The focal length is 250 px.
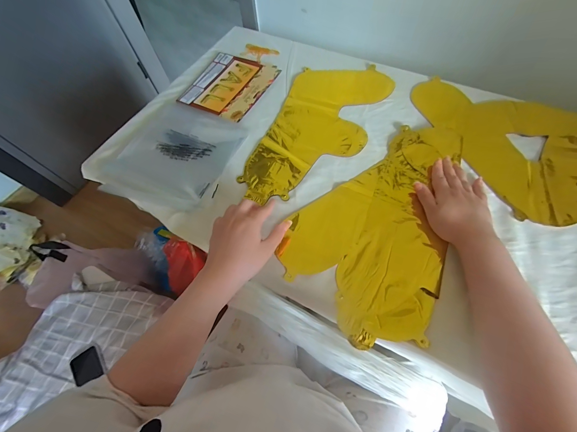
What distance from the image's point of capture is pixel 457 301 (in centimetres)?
35.6

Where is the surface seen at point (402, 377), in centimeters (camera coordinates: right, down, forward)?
(22.5, 31.9, 50.1)

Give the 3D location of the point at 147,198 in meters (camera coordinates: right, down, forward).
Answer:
(-0.265, -0.032, 0.477)

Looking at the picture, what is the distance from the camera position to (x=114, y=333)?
0.676 metres

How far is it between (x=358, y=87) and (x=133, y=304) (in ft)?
2.662

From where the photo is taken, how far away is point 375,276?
15.01 inches

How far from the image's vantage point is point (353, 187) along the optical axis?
460mm

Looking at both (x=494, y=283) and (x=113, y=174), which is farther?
(x=113, y=174)

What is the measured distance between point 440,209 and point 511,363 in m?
0.208

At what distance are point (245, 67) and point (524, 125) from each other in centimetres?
61.2

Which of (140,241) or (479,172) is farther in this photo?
(140,241)

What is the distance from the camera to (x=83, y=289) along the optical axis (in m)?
0.736

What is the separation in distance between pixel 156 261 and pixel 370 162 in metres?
0.959

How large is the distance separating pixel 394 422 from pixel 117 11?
2.088 metres

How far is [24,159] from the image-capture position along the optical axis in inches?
55.40

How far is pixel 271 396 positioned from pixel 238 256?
0.221 m

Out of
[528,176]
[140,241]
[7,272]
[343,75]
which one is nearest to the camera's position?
[528,176]

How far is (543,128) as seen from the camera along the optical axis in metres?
0.491

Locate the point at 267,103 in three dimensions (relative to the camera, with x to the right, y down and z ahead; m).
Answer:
(-0.046, -0.251, 0.565)

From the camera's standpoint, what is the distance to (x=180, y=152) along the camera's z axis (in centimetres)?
49.8

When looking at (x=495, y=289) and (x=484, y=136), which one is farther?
(x=484, y=136)

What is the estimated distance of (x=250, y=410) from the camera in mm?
317

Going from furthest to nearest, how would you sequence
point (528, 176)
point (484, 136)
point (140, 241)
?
1. point (140, 241)
2. point (484, 136)
3. point (528, 176)
